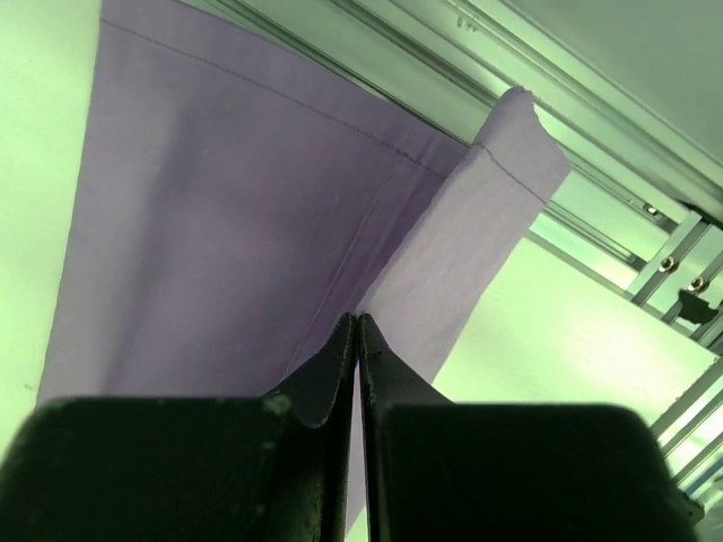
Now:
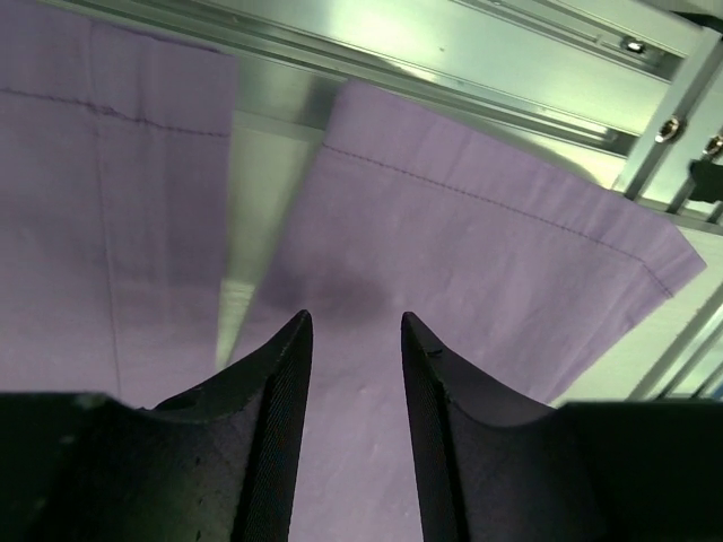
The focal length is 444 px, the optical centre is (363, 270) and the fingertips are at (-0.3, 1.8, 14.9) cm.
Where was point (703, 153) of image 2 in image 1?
[689, 287]
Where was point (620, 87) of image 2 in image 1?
[640, 230]
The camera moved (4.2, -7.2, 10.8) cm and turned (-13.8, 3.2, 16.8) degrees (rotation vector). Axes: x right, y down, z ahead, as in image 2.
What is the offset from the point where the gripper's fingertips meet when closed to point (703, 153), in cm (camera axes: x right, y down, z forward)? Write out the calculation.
Match in image 1: (689, 287)
Lens distortion: small
Without the rotation = (689, 287) rotated by (13.8, -3.2, -16.8) degrees = (642, 88)
Shift in y = 88 - 153 = -65 px
Pixels from centre = 88 - 270 = -182 px
Depth = (focal length × move down - pixels from centre × move ahead) / shift = (444 × (-7.2) - (-182) × 10.8) / (-65) = (-3196.8 - (-1965.6)) / (-65) = -1231.2 / (-65) = 18.9 cm
Right of the camera ≈ 14.7 cm
Down from the camera ≈ -5.1 cm
Offset = (right, down, depth) - fingertips = (14.7, -5.1, 18.9) - (-0.3, 1.8, 14.9) = (15.0, -6.9, 4.0) cm
Between the fingers? no
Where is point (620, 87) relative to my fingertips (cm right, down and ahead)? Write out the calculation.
Match in image 1: (640, 230)
Lens distortion: small
Without the rotation = (640, 230) rotated by (13.8, -3.2, -16.8) degrees = (586, 42)
Shift in y = 42 - 87 = -45 px
Pixels from centre = 42 - 270 = -228 px
Depth = (focal length × move down - pixels from centre × move ahead) / shift = (444 × (-7.2) - (-228) × 10.8) / (-45) = (-3196.8 - (-2462.4)) / (-45) = -734.4 / (-45) = 16.3 cm
Right of the camera ≈ 9.6 cm
Down from the camera ≈ -6.9 cm
Offset = (right, down, depth) - fingertips = (9.6, -6.9, 16.3) - (-0.3, 1.8, 14.9) = (9.9, -8.7, 1.4) cm
Between the fingers? no
